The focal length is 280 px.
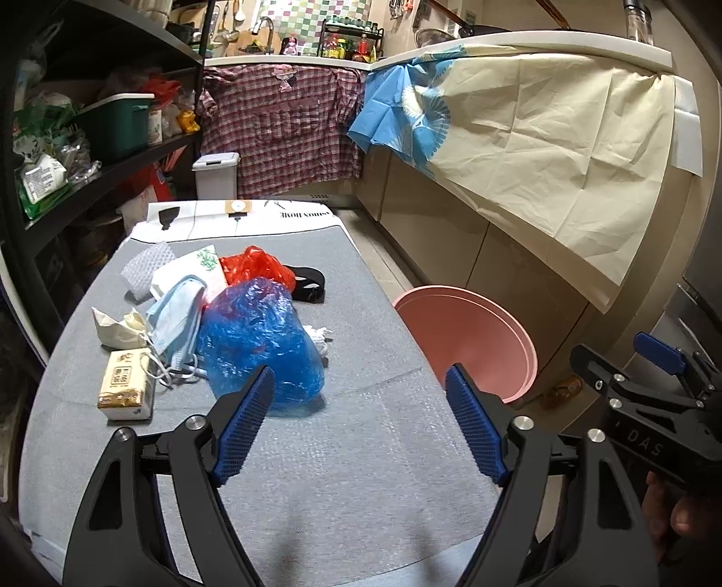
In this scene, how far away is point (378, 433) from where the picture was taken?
8.56 inches

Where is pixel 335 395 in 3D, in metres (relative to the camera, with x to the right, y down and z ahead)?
(-0.024, 0.094, 0.246)

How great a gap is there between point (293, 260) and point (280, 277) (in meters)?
0.15

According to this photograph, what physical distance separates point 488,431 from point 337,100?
139.3 centimetres

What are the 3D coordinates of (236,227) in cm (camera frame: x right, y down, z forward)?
(-24.6, -13.2, 49.6)

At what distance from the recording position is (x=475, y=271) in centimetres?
63.9

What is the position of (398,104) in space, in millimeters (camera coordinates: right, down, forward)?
(125, -641, 775)

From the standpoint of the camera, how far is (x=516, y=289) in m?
0.52

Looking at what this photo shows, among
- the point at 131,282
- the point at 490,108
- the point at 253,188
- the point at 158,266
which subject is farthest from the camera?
the point at 253,188

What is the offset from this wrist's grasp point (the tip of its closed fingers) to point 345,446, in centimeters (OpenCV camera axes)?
(-1.3, 9.0, 7.4)

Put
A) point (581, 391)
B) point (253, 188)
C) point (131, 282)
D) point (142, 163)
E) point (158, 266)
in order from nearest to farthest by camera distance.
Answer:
point (131, 282) → point (158, 266) → point (142, 163) → point (581, 391) → point (253, 188)

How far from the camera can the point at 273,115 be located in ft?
3.45

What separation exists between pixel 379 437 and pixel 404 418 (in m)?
0.03

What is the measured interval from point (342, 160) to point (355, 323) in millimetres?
1177

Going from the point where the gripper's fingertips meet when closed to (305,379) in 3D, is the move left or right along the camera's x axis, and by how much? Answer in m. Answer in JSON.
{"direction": "left", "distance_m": 0.046}

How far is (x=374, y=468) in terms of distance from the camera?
190 millimetres

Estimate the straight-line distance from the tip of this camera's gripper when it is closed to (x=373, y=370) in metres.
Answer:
0.15

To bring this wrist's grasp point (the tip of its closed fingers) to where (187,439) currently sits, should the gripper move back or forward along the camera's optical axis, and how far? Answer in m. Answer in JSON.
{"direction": "back", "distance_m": 0.071}

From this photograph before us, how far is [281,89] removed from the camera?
0.98 m

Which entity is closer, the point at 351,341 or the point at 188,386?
the point at 188,386

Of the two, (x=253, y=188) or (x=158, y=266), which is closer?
(x=158, y=266)

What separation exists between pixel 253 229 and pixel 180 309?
11.99 inches

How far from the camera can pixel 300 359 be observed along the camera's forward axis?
0.22 meters

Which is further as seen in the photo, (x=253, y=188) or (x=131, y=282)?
(x=253, y=188)

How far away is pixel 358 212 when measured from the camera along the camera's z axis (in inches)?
59.22

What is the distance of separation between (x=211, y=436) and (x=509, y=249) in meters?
0.59

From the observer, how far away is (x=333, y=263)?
1.381 feet
